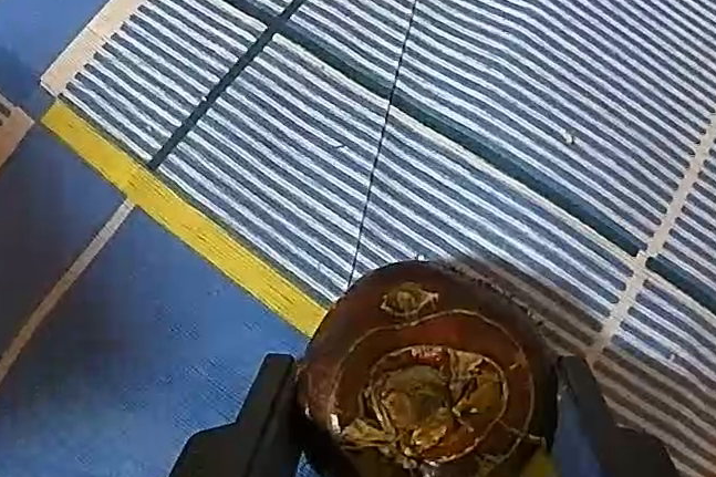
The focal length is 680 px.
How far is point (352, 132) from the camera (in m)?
0.141
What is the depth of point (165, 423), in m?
0.119
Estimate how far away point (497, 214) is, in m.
0.136
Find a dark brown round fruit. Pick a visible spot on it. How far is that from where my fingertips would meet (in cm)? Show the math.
Where the fingertips would meet: pixel (428, 379), depth ≈ 12.9 cm
Dark brown round fruit: pixel (426, 398), depth ≈ 10.2 cm
Ahead = object depth − fingertip depth = 10.2 − 12.9 = -2.7 cm
Right of the fingertips ≈ 0.0 cm
Down from the fingertips ≈ -0.5 cm
Total distance = √(ahead² + right² + down²) = √((-2.7)² + 0.0² + (-0.5)²) = 2.7 cm
